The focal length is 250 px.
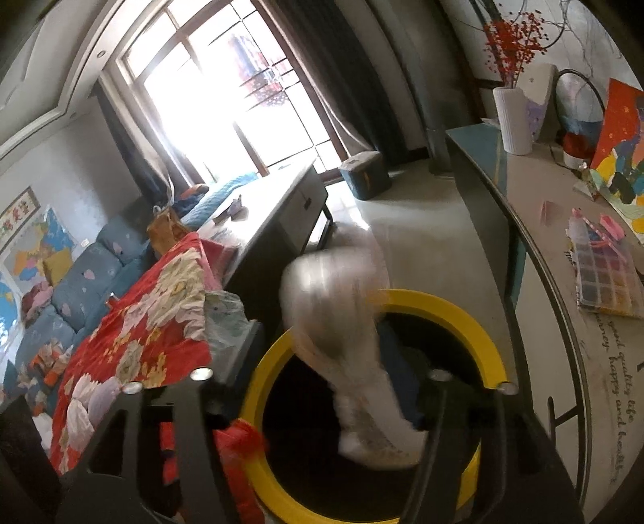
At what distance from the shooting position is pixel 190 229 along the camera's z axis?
1042mm

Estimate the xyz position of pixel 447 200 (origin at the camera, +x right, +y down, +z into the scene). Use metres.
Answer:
(0.698, -0.355, 1.197)

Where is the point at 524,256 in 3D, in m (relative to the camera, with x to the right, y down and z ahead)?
(0.406, -0.017, 0.367)

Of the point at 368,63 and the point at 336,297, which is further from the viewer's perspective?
the point at 368,63

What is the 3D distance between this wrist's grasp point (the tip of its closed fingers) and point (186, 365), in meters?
0.214

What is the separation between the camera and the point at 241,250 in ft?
2.658

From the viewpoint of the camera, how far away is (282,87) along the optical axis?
1727mm

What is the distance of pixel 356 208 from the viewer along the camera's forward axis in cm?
157.4

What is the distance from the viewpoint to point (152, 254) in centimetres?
189.6

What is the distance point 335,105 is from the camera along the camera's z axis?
1.430 meters

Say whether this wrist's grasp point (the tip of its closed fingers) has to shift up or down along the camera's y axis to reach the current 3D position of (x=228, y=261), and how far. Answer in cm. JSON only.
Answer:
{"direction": "up", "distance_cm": 4.8}

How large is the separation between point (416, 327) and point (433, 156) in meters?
1.506

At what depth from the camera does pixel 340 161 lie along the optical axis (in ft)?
6.795

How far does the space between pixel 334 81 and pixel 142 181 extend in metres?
2.222

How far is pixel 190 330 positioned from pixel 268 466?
0.203 metres

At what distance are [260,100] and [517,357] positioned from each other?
2479mm

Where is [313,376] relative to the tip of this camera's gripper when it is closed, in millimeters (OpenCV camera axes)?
(-10, 112, 178)

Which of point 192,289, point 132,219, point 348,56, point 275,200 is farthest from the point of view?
point 132,219

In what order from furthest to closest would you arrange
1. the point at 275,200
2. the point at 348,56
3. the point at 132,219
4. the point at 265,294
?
1. the point at 132,219
2. the point at 348,56
3. the point at 275,200
4. the point at 265,294

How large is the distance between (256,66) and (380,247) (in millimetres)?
1934

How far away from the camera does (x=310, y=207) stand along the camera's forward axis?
1293 mm

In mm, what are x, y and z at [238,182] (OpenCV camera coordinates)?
(-709, -712, 1962)

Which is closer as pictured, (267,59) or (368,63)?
(368,63)

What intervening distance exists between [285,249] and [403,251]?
53.0 centimetres

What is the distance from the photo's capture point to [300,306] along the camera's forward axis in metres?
0.108

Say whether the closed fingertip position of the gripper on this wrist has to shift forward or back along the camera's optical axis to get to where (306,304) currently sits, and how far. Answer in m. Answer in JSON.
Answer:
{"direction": "back", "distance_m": 0.022}

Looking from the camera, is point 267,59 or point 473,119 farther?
point 267,59
